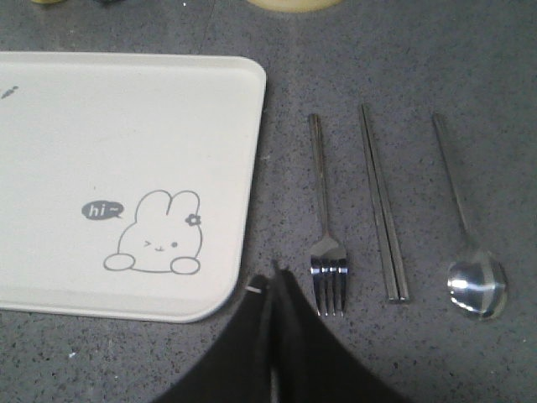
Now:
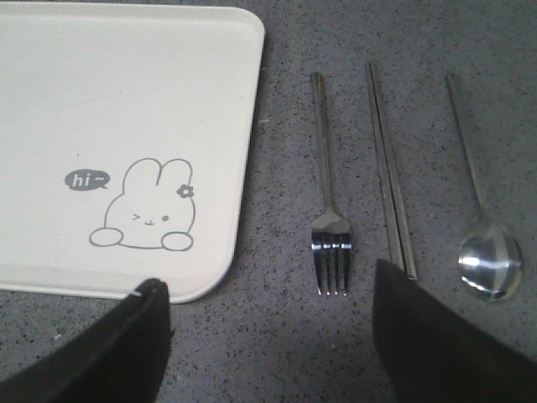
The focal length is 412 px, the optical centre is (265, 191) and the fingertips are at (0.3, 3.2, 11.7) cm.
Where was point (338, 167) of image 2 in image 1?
[335, 197]
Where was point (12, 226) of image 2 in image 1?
[32, 252]
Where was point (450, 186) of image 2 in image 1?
[438, 215]
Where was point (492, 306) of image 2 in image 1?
[480, 325]
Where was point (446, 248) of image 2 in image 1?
[436, 271]
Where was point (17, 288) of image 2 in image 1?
[36, 309]
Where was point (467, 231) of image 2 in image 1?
[455, 255]
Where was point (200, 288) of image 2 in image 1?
[206, 308]
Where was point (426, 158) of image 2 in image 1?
[416, 189]
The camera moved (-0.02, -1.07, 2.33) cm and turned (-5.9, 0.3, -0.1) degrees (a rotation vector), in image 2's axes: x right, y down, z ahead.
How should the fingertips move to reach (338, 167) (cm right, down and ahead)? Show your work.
In image 1: (335, 197)
Lens distortion: small
Without the rotation = (335, 197) rotated by (5.9, -0.3, 0.1) degrees = (333, 155)
Parallax in y = 155 − 167 = -12 px
Pixels from centre = 155 − 191 = -36 px
Depth = (focal length × move down − pixels from centre × move ahead) / parallax = (412 × (-1.07) − (-36) × 2.33) / (-12) = (-440.84 − (-83.88)) / (-12) = -356.96 / (-12) = 29.7 cm
Right of the camera = (x − centre x) × depth / focal length = (338 − 265) × 29.7 / 412 = 5.3 cm
Down from the camera = (y − centre y) × depth / focal length = (167 − 191) × 29.7 / 412 = -1.7 cm
From the fingertips = (right, down, depth) − fingertips = (5.3, -1.7, 29.7) − (0.3, 3.2, 11.7) = (5.0, -4.9, 18.0) cm
Between the fingers? no
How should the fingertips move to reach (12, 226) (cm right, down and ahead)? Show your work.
In image 1: (32, 252)
Lens distortion: small
Without the rotation = (32, 252) rotated by (5.9, -0.3, 0.1) degrees = (31, 209)
Parallax in x = 31 − 12 = 19 px
Pixels from centre = 31 − 265 = -234 px
Depth = (focal length × move right − pixels from centre × move ahead) / parallax = (412 × (-0.02) − (-234) × 2.33) / 19 = (-8.24 − (-545.22)) / 19 = 536.98 / 19 = 28.3 cm
Right of the camera ≈ -17.2 cm
Down from the camera ≈ 2.3 cm
From the fingertips = (right, down, depth) − fingertips = (-17.2, 2.3, 28.3) − (0.3, 3.2, 11.7) = (-17.5, -0.9, 16.6) cm
Between the fingers? no
